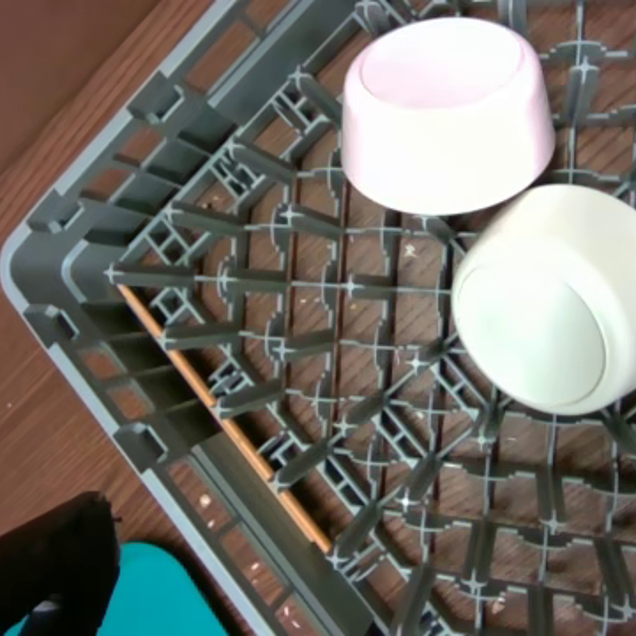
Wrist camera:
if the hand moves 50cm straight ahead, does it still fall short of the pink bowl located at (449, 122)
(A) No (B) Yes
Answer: A
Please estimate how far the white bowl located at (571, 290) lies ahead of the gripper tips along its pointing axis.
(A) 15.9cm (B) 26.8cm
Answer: A
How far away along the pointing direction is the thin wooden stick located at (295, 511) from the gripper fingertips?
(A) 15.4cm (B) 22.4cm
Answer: B
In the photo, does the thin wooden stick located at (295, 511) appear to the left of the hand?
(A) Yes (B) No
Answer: A
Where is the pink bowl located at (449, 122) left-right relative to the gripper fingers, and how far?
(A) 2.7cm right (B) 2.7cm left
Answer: A
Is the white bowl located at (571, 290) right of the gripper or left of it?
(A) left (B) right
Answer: B
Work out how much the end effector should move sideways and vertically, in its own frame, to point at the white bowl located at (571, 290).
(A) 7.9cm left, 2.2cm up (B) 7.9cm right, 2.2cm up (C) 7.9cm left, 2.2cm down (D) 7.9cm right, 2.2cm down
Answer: D
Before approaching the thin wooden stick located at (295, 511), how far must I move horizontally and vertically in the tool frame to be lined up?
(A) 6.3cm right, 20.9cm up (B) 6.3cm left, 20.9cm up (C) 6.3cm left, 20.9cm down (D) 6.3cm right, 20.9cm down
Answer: C
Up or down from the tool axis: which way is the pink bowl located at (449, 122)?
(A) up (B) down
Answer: A
